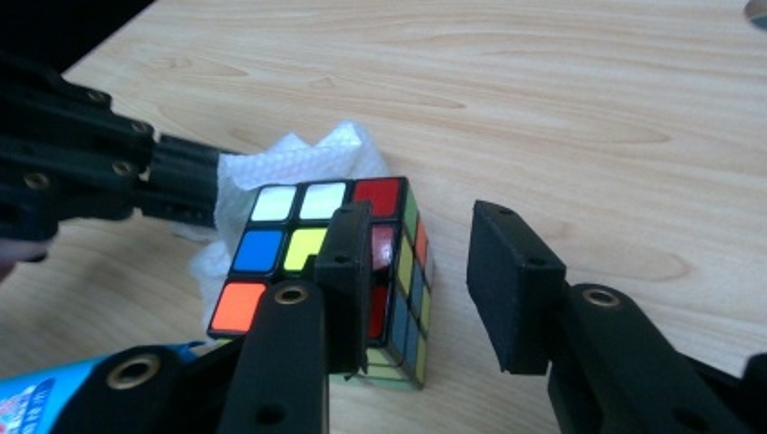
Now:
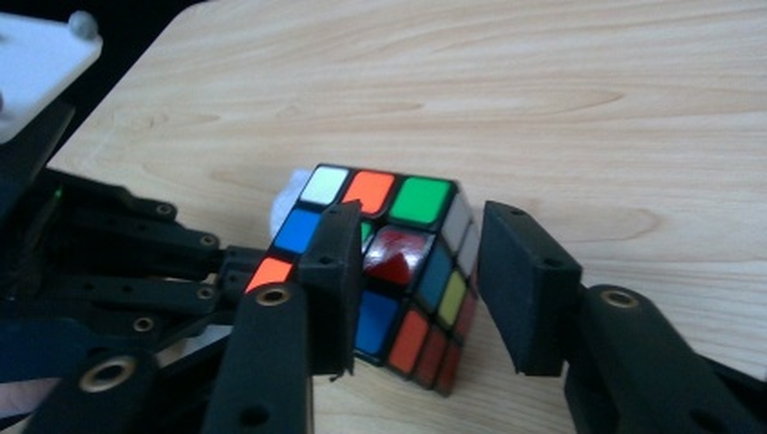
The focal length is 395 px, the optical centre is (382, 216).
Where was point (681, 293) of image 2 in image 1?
[700, 343]
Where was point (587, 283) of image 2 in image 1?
hidden
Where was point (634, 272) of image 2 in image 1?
[657, 314]
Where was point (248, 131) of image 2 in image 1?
[277, 94]
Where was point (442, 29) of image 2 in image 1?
[494, 33]
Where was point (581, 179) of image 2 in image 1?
[617, 213]
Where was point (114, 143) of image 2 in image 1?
[129, 77]
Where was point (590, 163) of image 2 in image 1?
[628, 199]
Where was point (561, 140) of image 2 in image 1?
[602, 170]
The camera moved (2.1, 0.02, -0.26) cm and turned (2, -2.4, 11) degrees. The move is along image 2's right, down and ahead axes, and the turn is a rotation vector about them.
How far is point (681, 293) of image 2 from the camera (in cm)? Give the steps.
Match in image 1: (700, 343)
Lens distortion: small
Without the rotation = (700, 343) rotated by (-2, 2.4, -11) degrees = (752, 295)
Parallax in x = 752 - 681 = 71 px
Pixels from centre = 752 - 382 = 370 px
Depth = (focal length × move right - pixels from centre × move ahead) / parallax = (395 × 2.1 - 370 × (-0.26)) / 71 = (829.5 - (-96.2)) / 71 = 925.7 / 71 = 13.0 cm
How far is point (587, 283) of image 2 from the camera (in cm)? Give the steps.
Match in image 1: hidden, so can't triangulate
Estimated depth ≈ 13.9 cm
